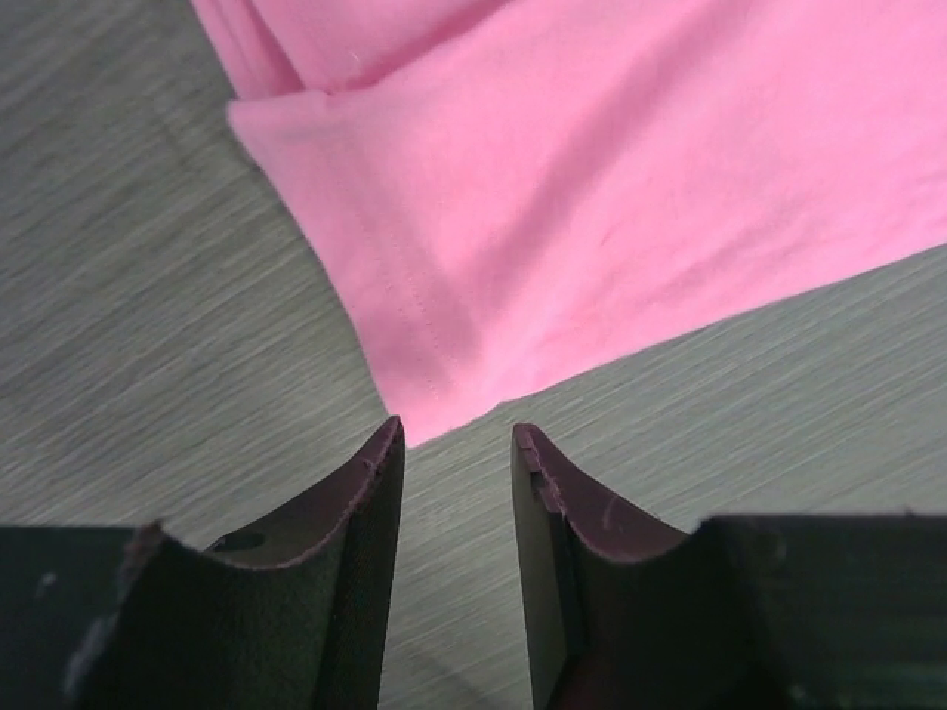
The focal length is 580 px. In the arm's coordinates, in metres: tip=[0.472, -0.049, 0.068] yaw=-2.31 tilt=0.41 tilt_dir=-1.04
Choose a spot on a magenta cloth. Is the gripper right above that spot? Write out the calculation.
Magenta cloth: at (534, 191)
Going straight down, the gripper lands at: (443, 342)
Error right in the picture ≈ 0.028 m
Error up in the picture ≈ 0.050 m
Picture right, in the arm's axes = (cos(yaw), sin(yaw)) = (cos(-2.31), sin(-2.31)) = (-0.674, -0.739)
Picture up, in the arm's axes = (-sin(yaw), cos(yaw)) = (0.739, -0.674)
Move = error right · picture right + error up · picture up = 0.028 · (-0.674, -0.739) + 0.050 · (0.739, -0.674) = (0.018, -0.054) m
Goal = tip + move = (0.472, -0.049) + (0.018, -0.054) = (0.490, -0.103) m
Distance to move = √(0.018² + (-0.054)²) = 0.057 m
Lined up (within 0.02 m)? 0.057 ≥ 0.02, so no
